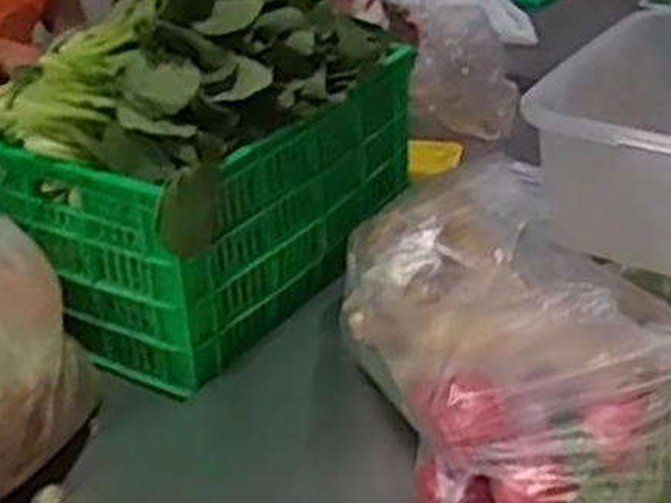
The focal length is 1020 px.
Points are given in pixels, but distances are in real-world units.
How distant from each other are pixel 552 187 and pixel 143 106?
1.371ft

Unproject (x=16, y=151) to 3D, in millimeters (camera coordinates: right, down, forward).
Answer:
(-332, -105, 1085)

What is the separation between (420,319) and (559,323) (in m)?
0.175

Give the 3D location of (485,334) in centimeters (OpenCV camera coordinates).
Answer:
(12.6, 7.0, 86.0)

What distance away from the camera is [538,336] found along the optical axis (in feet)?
2.692

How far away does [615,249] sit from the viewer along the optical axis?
33.24 inches

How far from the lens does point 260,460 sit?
1.026 metres

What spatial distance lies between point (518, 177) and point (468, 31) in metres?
0.742

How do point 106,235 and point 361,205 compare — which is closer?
point 106,235

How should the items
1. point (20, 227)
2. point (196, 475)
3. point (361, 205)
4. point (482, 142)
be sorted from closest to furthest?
point (196, 475) < point (20, 227) < point (361, 205) < point (482, 142)

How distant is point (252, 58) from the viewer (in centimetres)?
109.1

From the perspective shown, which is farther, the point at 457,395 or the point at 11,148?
the point at 11,148

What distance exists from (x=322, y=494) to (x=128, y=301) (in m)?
0.293

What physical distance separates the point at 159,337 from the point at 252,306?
0.108 metres

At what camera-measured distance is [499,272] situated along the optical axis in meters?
0.973

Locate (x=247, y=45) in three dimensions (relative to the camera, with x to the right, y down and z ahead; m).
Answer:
(-0.093, -0.219, 1.090)

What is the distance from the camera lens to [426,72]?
5.962 feet

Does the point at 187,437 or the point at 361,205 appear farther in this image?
the point at 361,205

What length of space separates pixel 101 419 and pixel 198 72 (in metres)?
0.373

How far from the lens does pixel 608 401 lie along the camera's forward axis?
30.99 inches

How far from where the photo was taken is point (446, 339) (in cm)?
88.5

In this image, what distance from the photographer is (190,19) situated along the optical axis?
1107 mm

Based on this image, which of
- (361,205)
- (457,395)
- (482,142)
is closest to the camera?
(457,395)
